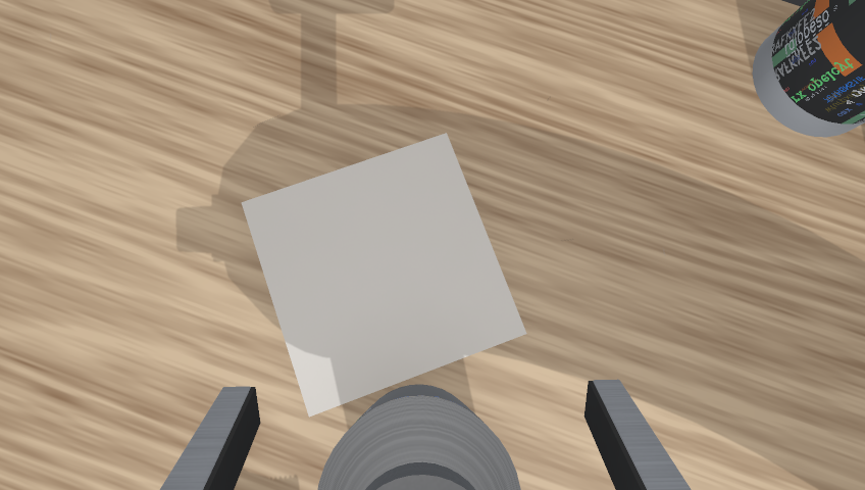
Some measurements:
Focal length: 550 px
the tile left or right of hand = left
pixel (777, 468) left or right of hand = right
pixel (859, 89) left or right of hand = right
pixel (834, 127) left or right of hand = right
